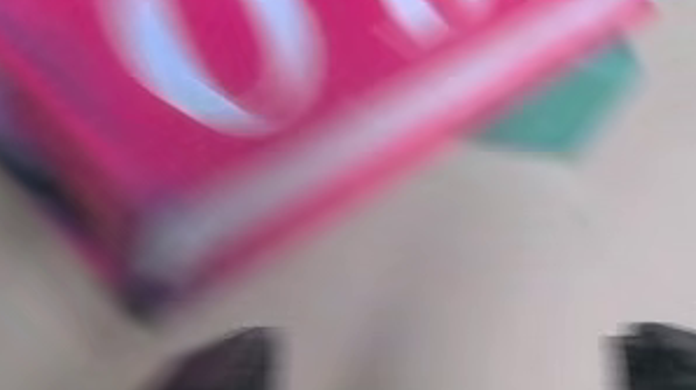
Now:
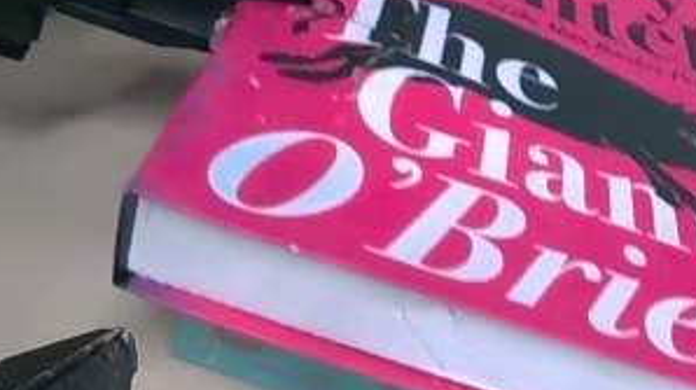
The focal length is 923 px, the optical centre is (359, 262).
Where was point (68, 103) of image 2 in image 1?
out of view
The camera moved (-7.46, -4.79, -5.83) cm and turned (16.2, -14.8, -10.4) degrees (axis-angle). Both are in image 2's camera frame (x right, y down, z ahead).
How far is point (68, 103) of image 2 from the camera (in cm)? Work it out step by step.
In image 1: out of view, so can't triangulate
Depth ≈ 31.5 cm
